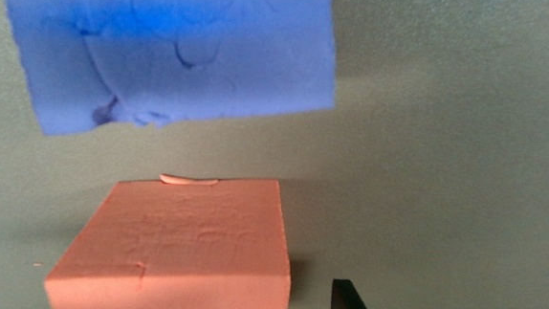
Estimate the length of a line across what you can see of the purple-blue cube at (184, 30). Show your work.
True size ≈ 6.0 cm
Edges: (11, 30), (333, 30)
Apparent size = 333 - 11 = 322 px
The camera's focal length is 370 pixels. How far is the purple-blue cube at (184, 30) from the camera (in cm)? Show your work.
Distance from the camera = focal length · true size / apparent size = 370 · 6.0 / 322 = 6.9 cm
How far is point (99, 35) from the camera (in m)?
0.069
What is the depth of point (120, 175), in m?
0.144
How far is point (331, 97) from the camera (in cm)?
7.6
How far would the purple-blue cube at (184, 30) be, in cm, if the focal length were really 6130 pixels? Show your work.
Distance from the camera = focal length · true size / apparent size = 6130 · 6.0 / 322 = 114.2 cm
